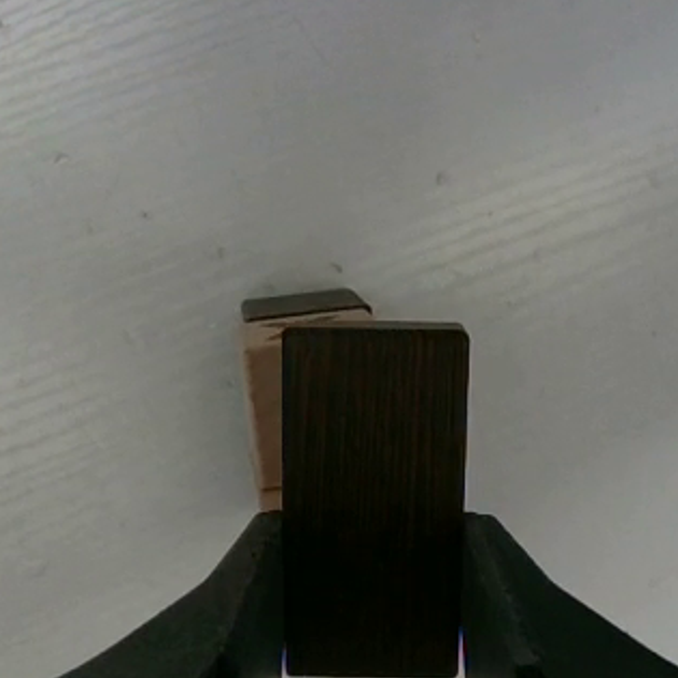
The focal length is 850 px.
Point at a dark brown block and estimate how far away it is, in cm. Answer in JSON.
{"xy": [375, 394], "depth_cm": 13.4}
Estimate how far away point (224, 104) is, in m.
0.203
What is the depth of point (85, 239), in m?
0.206
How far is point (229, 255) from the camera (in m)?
0.213
